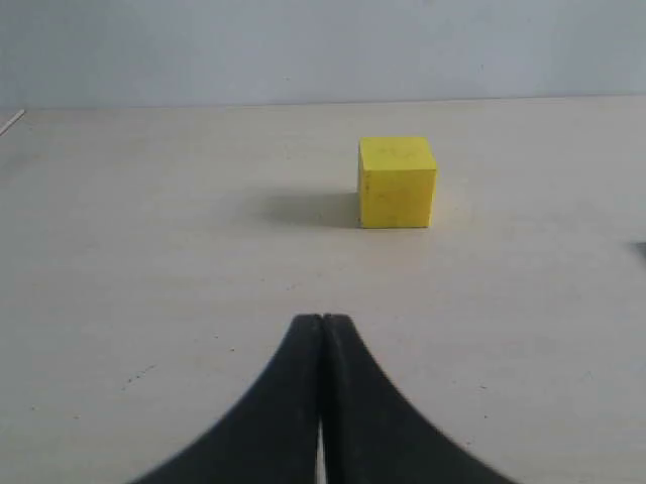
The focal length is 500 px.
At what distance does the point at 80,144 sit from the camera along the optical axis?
0.57 meters

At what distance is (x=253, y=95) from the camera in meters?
0.64

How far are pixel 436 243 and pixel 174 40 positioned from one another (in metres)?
0.41

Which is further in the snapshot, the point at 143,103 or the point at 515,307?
the point at 143,103

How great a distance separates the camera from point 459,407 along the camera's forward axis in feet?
0.94

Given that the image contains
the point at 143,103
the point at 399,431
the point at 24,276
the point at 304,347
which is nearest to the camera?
the point at 399,431

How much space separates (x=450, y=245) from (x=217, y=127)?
1.067ft

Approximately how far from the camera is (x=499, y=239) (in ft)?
1.34

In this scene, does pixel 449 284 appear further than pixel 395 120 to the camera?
No

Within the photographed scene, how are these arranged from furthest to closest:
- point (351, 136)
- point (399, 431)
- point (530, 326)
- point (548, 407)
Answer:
1. point (351, 136)
2. point (530, 326)
3. point (548, 407)
4. point (399, 431)

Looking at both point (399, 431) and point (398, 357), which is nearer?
point (399, 431)

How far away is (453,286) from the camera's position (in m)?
0.37

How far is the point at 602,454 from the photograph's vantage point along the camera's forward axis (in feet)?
0.86

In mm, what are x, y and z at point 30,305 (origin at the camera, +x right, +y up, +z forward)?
(-212, -63, 367)

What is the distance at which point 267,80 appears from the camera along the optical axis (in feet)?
2.06

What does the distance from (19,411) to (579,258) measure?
397 mm

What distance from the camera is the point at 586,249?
395 mm

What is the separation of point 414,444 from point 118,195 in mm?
466

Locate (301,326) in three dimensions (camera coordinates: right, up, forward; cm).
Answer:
(-0.4, -2.3, 10.8)

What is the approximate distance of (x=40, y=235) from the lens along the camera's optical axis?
17.10 inches

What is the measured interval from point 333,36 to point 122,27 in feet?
0.82

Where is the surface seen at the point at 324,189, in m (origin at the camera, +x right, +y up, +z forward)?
(0.003, 0.030, 0.477)

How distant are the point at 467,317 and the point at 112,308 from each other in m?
0.25
